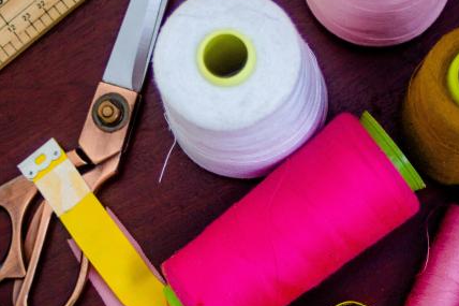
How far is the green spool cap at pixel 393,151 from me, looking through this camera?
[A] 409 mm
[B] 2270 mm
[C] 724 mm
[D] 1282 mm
A
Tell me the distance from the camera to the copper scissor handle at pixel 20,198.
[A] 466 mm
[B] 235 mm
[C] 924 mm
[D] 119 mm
A
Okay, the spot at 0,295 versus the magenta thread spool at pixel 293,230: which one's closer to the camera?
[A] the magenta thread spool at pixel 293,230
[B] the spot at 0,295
A
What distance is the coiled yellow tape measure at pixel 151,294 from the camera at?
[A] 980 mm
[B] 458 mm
B
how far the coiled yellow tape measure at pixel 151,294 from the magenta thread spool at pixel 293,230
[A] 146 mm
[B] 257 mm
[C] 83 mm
C
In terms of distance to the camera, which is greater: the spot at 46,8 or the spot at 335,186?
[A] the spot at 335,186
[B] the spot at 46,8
B
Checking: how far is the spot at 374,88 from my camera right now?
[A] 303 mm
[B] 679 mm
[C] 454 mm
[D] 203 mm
C
